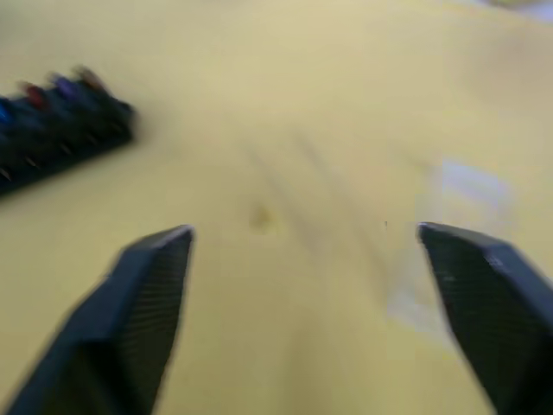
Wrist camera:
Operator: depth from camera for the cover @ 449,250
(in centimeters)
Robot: ~8.7 centimeters
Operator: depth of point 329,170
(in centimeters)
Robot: ~20.5 centimeters
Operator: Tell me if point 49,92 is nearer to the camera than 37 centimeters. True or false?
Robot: true
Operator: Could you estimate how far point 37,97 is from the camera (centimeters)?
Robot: ~17.4 centimeters
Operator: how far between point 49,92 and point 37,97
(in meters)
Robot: ~0.008 meters
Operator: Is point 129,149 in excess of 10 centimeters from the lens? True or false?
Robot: true
